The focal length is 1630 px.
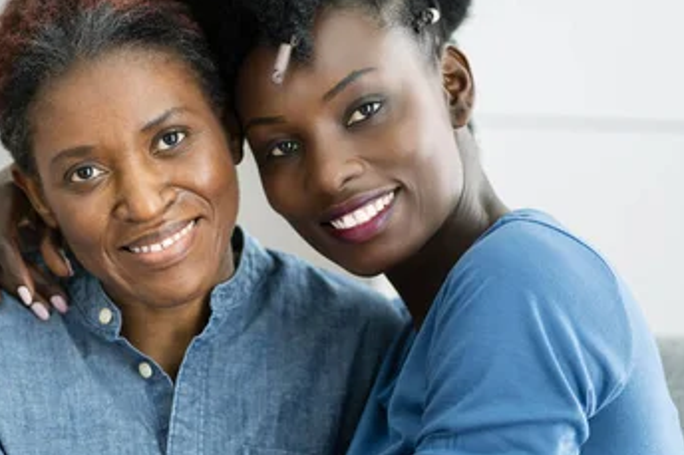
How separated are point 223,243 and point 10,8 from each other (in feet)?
1.00

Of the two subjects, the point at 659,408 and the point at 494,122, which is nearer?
the point at 659,408

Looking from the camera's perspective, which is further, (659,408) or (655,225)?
(655,225)

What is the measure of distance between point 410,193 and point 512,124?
3.65 ft

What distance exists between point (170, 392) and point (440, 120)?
39cm

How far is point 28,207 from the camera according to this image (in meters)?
1.68

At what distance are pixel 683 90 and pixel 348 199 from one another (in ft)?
4.00

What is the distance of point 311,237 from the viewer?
1.58 meters

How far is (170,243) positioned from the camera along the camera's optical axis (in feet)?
4.97

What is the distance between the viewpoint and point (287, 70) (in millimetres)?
1484

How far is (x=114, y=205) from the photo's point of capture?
1498 millimetres

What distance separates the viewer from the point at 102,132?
1.48 m

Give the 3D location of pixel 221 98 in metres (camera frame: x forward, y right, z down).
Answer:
(1.54, -0.11, -0.12)

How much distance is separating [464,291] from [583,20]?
1.28 metres

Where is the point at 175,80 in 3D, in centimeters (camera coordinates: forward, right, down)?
(150, -15, -14)

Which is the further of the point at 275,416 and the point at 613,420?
the point at 275,416

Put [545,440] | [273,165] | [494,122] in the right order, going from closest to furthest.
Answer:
1. [545,440]
2. [273,165]
3. [494,122]

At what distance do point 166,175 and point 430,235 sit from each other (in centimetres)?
26

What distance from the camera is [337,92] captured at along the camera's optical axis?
4.87 feet

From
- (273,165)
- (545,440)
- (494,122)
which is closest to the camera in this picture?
(545,440)

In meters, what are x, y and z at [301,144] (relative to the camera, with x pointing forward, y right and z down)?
(1.52, -0.04, -0.08)

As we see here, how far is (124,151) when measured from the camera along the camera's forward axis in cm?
148

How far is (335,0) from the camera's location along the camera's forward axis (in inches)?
58.5
